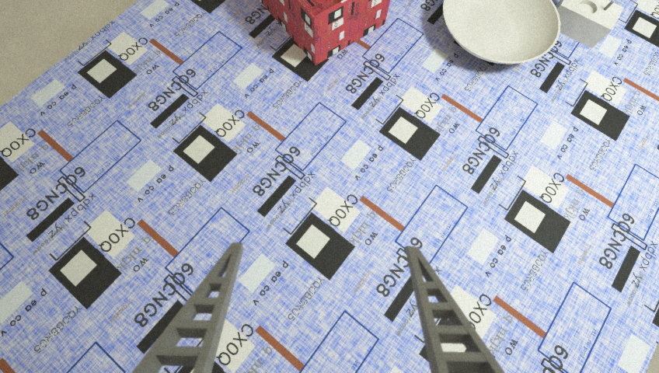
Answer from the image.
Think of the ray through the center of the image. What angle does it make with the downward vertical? 18 deg
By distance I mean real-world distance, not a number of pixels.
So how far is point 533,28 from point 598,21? 0.085m
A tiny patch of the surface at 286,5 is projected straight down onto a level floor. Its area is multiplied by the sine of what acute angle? 0 deg
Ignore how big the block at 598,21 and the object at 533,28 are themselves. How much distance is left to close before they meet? 0.005m
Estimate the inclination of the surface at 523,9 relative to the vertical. 57 deg
